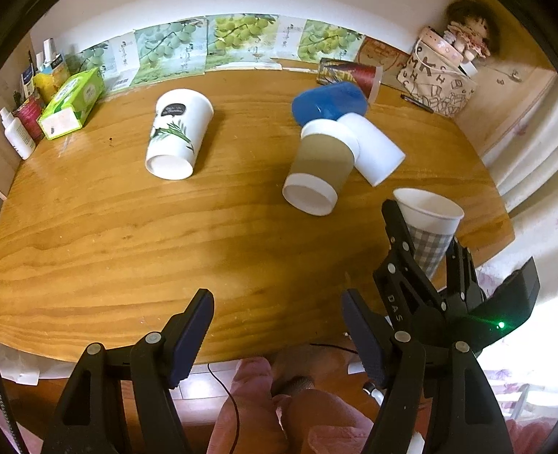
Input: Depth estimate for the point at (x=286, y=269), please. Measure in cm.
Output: around 20.9 cm
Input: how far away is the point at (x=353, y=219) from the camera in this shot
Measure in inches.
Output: around 9.7 in
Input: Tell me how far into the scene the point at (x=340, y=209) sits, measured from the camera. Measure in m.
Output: around 0.247 m
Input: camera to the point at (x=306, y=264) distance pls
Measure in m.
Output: around 0.214 m
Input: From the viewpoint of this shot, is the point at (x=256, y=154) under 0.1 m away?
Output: no
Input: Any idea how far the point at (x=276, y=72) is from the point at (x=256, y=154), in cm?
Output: around 23.5 cm
